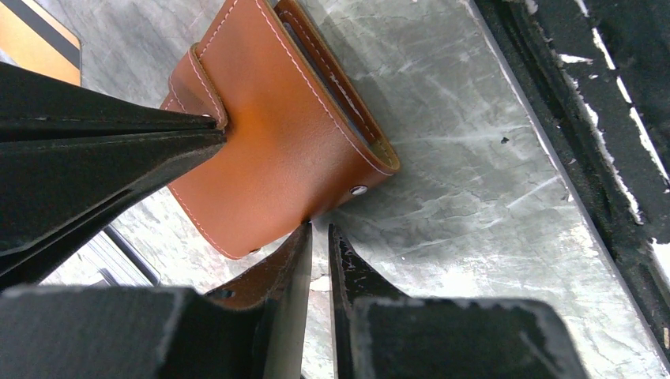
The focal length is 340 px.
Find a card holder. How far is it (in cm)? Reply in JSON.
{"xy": [259, 76], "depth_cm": 11.8}
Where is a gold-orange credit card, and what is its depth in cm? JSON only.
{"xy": [40, 45], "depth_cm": 20.0}
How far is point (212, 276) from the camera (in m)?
0.217
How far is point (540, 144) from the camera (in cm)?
10.1
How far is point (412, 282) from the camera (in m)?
0.144
